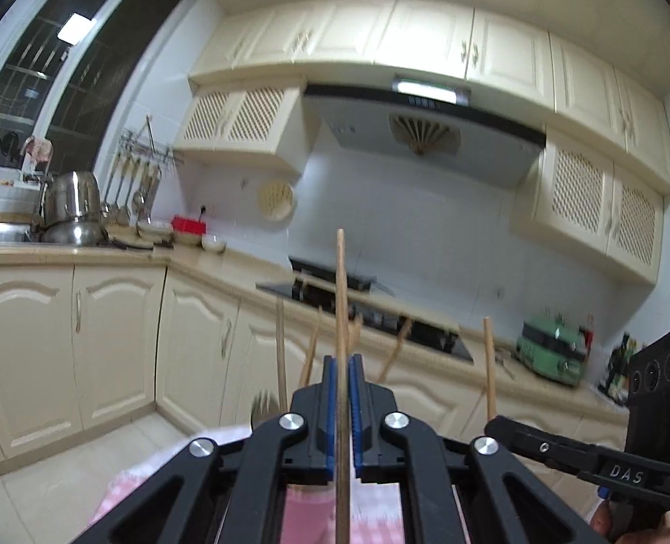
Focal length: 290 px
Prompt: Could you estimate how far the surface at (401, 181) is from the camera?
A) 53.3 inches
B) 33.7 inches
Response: A)

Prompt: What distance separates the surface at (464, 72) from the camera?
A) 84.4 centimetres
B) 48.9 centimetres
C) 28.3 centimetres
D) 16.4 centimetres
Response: A)

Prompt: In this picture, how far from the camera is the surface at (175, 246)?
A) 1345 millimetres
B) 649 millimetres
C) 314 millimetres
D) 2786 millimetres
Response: A)

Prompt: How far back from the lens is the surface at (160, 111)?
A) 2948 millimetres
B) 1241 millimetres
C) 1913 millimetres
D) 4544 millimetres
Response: B)

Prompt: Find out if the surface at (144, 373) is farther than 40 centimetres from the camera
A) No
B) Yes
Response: B)

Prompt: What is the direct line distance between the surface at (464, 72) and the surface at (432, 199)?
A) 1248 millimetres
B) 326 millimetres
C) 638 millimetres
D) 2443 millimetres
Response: C)

